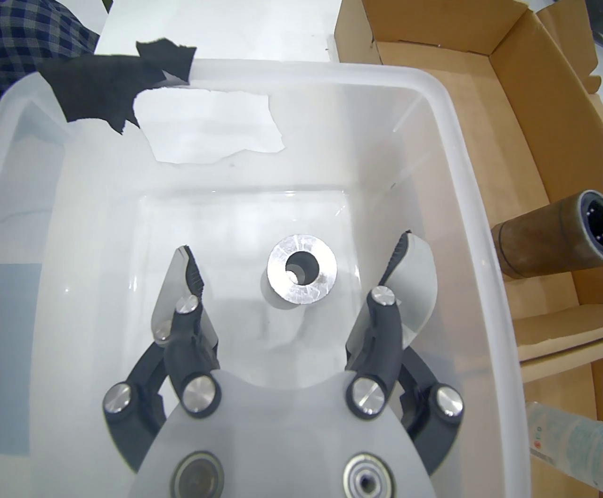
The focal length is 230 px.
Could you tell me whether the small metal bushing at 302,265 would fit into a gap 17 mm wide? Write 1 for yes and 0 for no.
0

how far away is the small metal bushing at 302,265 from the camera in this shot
13 cm

